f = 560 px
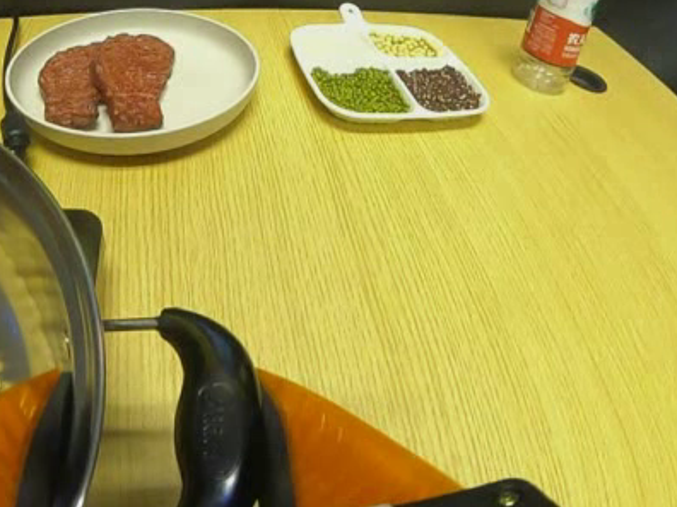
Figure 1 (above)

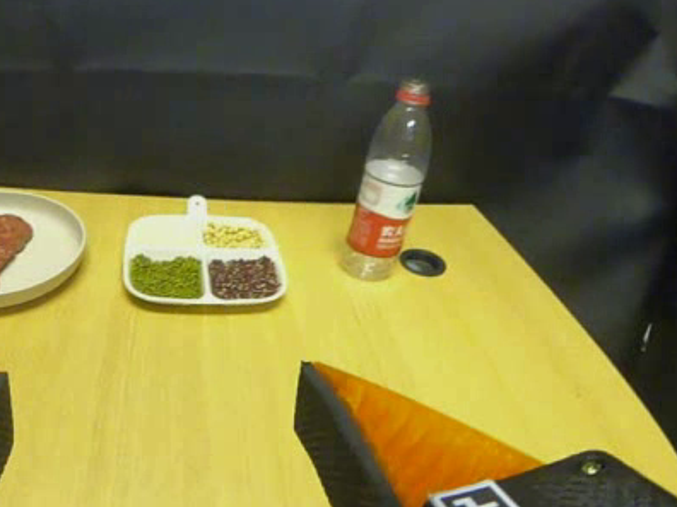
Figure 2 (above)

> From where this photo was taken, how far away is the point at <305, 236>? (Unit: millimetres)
660
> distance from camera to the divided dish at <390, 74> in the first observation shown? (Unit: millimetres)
464
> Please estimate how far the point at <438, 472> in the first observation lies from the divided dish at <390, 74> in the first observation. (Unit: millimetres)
425
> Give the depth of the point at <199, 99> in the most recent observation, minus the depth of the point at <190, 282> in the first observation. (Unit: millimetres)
318
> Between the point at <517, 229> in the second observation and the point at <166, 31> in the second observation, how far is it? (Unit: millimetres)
607
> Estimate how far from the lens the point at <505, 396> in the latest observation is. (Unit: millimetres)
469
